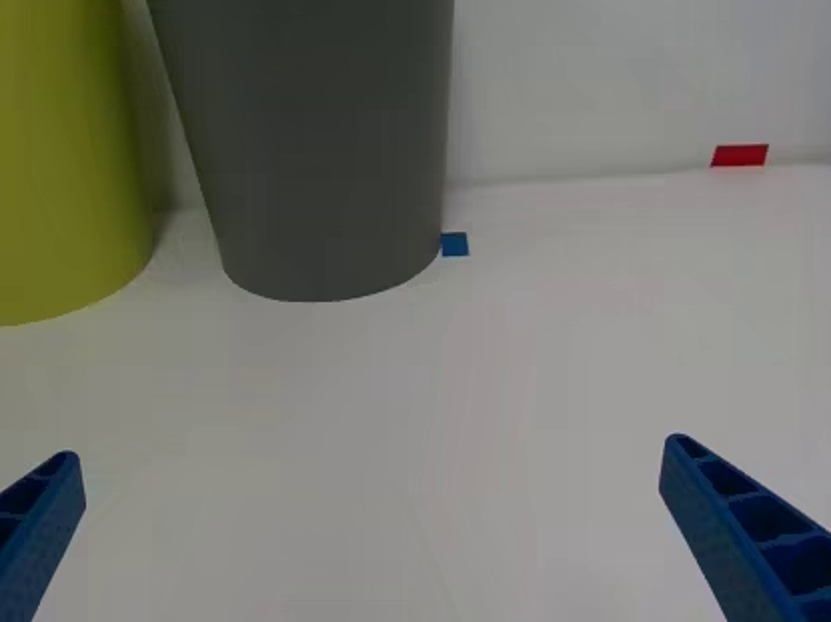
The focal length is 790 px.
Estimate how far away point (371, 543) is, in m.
0.34
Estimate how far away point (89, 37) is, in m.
0.52
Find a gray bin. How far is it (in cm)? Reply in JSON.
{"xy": [311, 89], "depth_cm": 45.3}
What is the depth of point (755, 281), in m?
0.48
